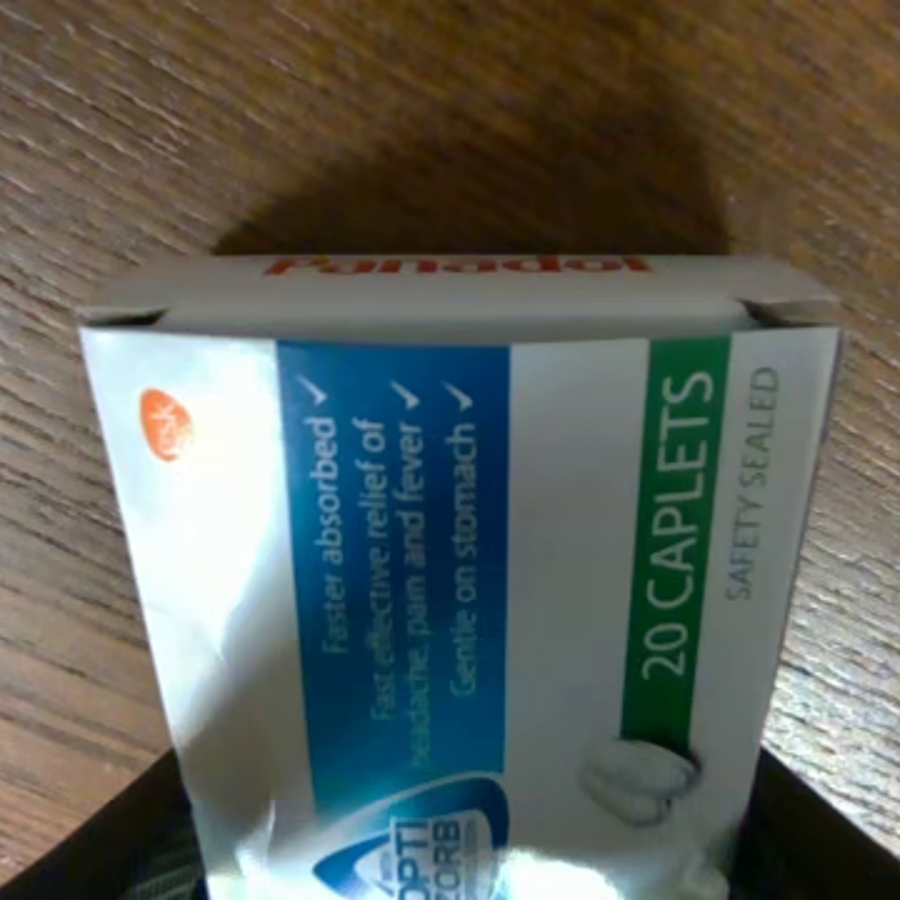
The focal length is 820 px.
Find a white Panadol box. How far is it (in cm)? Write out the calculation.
Location: (461, 453)
Edge pixels: (138, 580), (790, 575)
Apparent size = √((790 - 138)² + (580 - 575)²) = 652 px
Physical size ≈ 4.9 cm
Distance = focal length · physical size / apparent size = 820 · 4.9 / 652 = 6.2 cm
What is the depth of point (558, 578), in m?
0.06
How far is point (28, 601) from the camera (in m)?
0.10
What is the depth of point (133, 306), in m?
0.06
